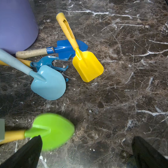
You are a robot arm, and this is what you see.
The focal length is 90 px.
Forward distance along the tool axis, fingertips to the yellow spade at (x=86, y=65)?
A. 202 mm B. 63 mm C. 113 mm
A
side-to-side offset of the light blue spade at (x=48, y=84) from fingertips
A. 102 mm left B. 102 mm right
A
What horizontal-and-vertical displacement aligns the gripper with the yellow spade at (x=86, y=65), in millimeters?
0 mm right, then 17 mm up
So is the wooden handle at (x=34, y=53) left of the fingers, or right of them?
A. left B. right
A
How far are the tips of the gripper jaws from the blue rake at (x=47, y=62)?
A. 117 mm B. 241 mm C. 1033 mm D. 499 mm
B
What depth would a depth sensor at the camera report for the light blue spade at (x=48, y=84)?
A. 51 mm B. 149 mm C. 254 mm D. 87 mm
C
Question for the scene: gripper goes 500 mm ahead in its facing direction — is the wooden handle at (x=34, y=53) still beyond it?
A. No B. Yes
A
